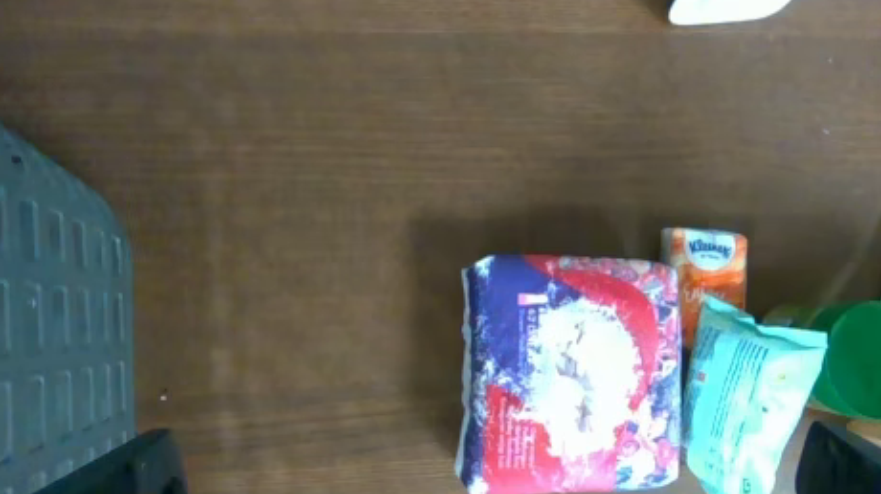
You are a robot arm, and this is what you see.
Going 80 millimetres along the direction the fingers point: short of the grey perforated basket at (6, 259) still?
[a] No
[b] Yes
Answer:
[b] Yes
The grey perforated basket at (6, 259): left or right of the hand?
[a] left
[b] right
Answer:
[a] left
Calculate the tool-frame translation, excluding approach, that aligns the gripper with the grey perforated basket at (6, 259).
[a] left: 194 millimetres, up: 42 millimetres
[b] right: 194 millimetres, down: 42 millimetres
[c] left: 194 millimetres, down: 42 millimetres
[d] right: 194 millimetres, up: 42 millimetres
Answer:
[c] left: 194 millimetres, down: 42 millimetres
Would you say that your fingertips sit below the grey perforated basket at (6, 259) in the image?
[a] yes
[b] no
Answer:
[a] yes
